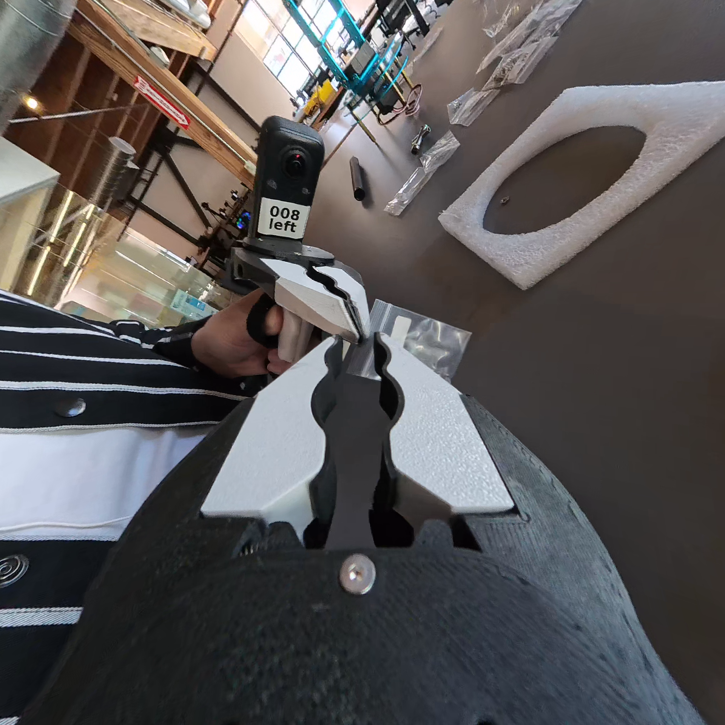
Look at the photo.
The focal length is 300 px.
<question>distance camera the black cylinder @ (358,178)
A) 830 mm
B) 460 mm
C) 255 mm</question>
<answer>B</answer>
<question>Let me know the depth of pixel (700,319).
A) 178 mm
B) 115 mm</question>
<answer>B</answer>
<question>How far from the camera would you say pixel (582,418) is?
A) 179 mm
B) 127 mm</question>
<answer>B</answer>
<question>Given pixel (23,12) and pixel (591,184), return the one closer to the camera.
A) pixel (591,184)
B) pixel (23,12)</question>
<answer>A</answer>
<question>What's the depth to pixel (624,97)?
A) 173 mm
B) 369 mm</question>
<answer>A</answer>
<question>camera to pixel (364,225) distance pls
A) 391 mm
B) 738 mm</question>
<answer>A</answer>
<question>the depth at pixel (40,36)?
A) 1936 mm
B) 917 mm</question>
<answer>A</answer>
